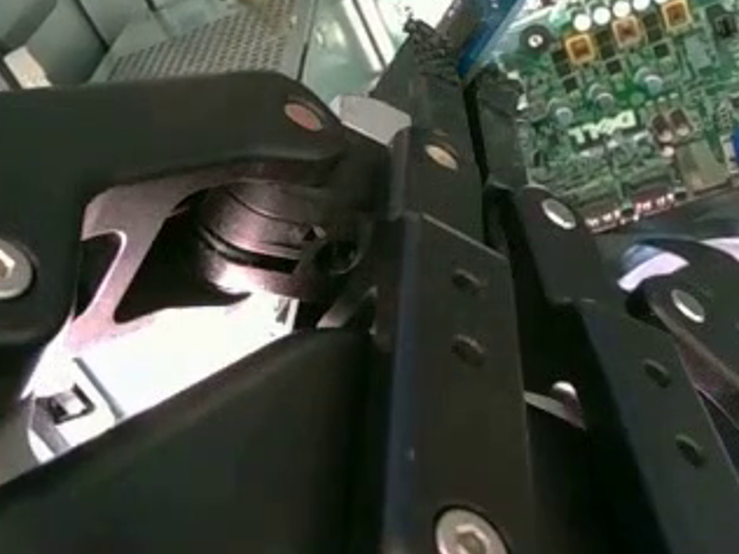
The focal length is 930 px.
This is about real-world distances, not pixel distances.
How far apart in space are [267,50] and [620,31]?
13.8 cm

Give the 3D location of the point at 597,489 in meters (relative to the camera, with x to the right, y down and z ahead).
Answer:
(0.021, 0.019, 0.086)

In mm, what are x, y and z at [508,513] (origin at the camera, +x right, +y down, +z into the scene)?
(10, 17, 71)

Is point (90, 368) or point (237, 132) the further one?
point (90, 368)

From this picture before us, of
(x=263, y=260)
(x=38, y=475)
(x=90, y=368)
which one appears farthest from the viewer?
(x=90, y=368)

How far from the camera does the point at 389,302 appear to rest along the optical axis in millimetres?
89

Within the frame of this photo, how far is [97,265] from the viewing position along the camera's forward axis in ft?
0.313

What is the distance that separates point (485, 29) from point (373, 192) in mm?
53

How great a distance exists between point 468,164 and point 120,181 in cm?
5.3

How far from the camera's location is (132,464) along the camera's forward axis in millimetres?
68

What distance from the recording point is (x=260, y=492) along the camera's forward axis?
0.070 m

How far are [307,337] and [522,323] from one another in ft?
0.104

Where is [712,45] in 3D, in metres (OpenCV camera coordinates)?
(0.129, -0.087, 0.341)

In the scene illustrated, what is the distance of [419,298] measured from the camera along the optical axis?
0.088 metres

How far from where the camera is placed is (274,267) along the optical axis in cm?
11.3

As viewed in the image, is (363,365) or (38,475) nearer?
(38,475)

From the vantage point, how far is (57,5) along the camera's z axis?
1.084 feet

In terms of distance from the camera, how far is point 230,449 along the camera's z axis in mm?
72

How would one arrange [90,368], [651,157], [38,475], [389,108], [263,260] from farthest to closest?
[651,157] > [90,368] > [389,108] > [263,260] > [38,475]

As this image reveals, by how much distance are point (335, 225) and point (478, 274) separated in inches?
0.96

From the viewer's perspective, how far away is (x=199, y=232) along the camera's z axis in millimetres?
111
